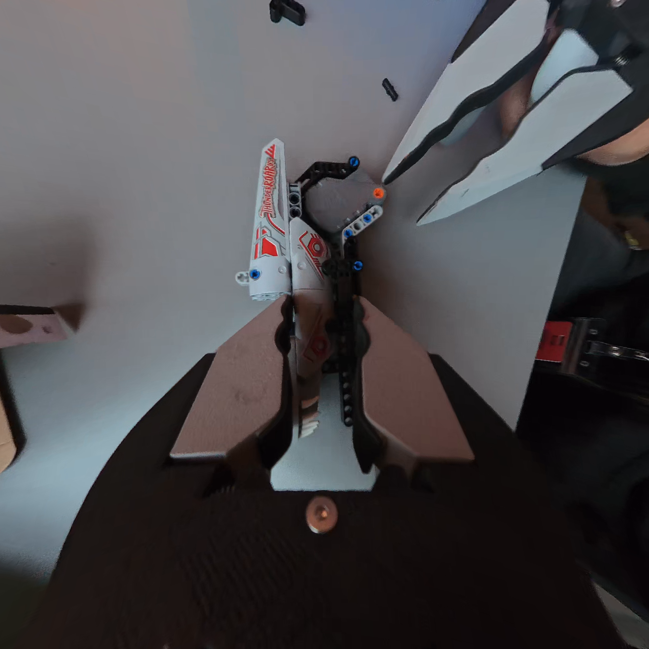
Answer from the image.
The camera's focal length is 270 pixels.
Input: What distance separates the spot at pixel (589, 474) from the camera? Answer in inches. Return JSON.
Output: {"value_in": 10.1}
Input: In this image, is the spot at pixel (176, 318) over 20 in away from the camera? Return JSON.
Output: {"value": false}
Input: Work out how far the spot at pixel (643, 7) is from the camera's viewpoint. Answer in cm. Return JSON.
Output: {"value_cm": 11.5}
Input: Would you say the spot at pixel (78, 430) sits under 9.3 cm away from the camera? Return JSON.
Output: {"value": false}
